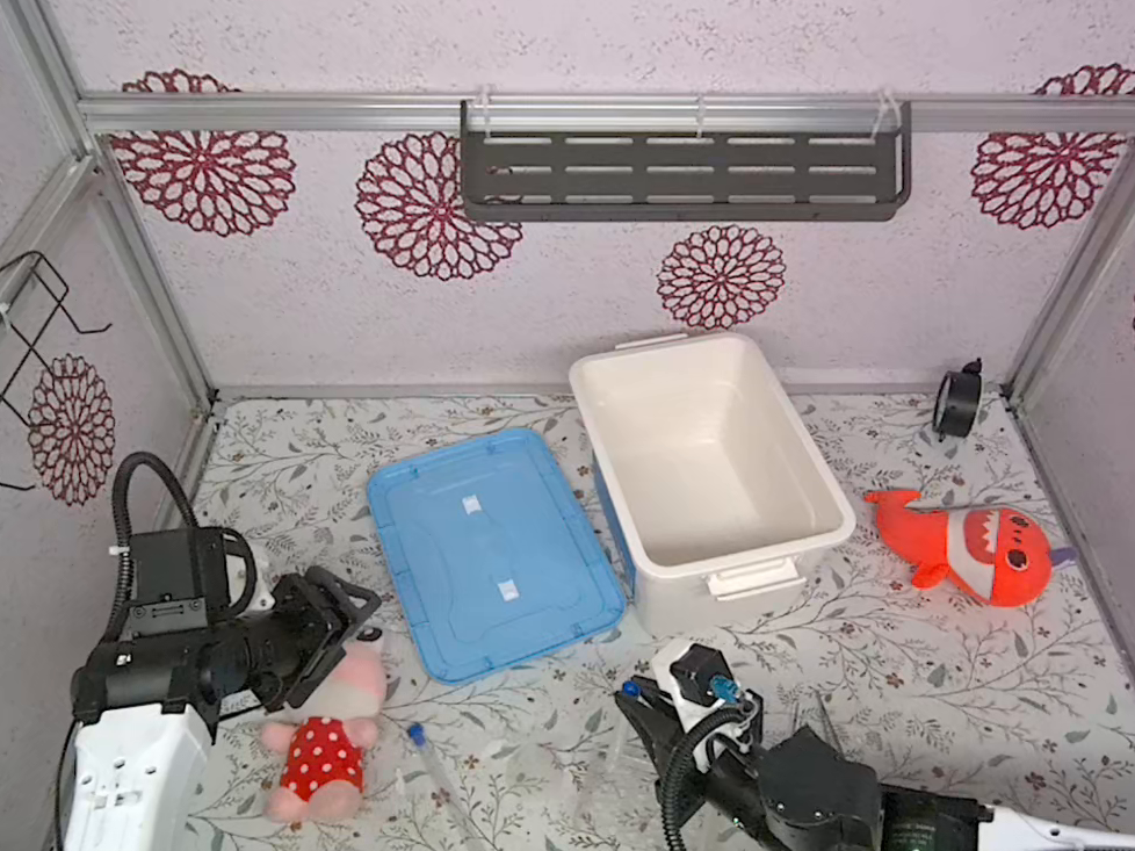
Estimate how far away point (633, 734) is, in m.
0.920
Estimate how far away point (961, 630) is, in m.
0.994
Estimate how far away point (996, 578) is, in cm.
95.5
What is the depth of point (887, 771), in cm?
89.2
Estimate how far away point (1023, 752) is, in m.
0.906
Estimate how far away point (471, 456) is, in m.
1.165
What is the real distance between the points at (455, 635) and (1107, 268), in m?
0.928
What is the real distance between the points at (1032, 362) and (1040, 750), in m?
0.571
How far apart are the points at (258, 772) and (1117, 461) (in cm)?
108.1
